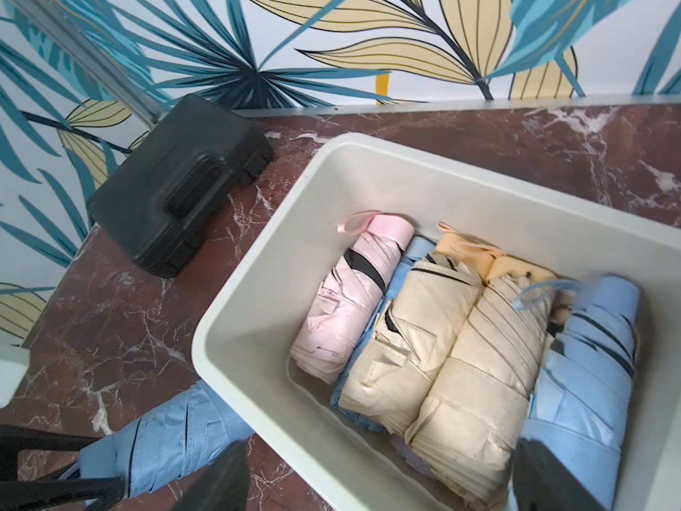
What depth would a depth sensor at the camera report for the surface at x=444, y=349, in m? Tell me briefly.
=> Maybe 0.285 metres.
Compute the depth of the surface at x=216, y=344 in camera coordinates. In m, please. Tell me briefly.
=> The surface at x=216, y=344 sits about 0.294 metres away.
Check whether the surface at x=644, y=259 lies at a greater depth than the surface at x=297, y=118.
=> No.
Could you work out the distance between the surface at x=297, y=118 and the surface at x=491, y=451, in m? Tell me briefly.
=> I'd say 0.510 metres.
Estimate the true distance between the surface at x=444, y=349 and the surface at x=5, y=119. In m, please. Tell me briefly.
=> 0.740 metres or so.
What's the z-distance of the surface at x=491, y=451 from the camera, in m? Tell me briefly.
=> Somewhere near 0.235 metres.
